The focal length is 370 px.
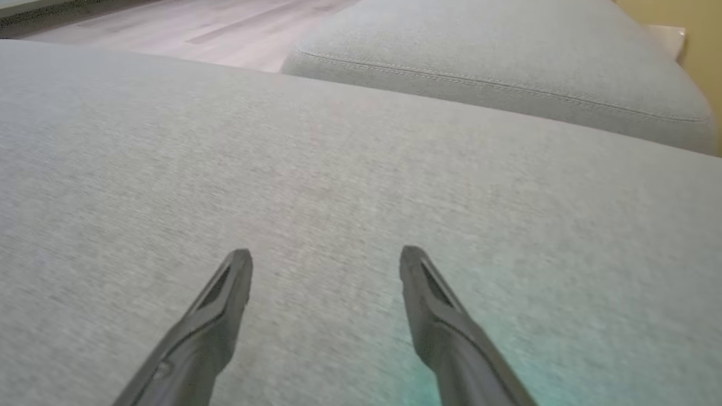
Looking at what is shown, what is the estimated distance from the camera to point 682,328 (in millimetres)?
127

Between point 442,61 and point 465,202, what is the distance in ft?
1.174

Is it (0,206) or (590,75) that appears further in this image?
(590,75)

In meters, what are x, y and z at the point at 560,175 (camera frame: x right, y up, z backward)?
(0.102, 0.014, -0.200)

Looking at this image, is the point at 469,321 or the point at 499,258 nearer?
the point at 469,321

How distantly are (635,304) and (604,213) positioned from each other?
0.179 ft

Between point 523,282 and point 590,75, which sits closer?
point 523,282

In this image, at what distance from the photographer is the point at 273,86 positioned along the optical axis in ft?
0.898

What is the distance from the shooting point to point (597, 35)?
564 millimetres

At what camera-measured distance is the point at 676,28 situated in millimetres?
683

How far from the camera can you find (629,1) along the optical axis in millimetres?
1072

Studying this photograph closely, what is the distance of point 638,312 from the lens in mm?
130

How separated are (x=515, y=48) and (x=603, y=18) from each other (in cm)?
29.2

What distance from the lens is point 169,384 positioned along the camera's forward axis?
6.0 centimetres

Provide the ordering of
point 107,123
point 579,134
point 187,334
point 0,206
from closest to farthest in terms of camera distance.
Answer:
1. point 187,334
2. point 0,206
3. point 107,123
4. point 579,134

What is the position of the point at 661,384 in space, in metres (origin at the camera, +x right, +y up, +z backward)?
(0.087, -0.053, -0.109)

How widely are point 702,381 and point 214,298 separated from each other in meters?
0.143

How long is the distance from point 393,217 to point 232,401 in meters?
0.092

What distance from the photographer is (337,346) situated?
0.347ft

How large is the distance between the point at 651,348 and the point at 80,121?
28.5cm

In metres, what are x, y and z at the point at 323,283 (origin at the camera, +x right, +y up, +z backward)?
(-0.013, -0.027, -0.123)

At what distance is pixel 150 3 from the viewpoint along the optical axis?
2.293 m

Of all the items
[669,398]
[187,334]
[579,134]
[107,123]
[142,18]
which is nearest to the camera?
[187,334]
